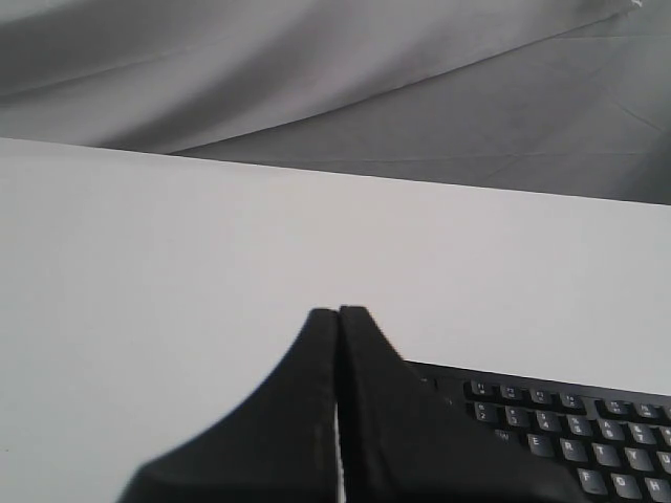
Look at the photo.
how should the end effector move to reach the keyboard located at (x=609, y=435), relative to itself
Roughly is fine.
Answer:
16 cm right, then 15 cm down, then 14 cm forward
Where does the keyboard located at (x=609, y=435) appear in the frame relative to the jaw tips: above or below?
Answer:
below
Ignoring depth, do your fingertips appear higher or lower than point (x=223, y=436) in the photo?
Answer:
higher
